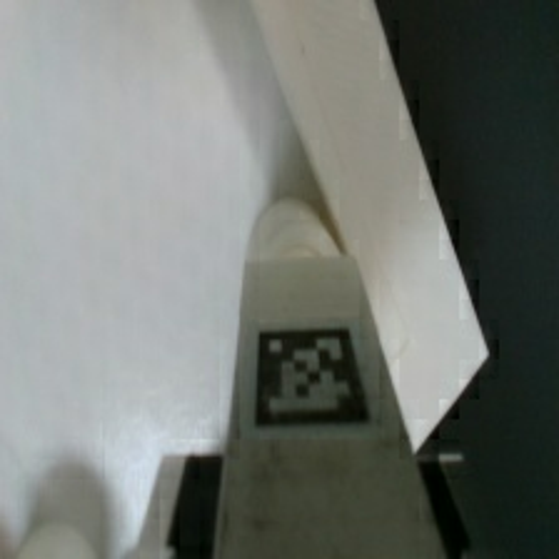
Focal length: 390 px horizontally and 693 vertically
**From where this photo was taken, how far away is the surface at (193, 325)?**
14.5 cm

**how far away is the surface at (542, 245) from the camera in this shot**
15.7 cm

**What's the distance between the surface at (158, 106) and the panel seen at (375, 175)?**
7.3 cm

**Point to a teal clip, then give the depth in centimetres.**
teal clip not found

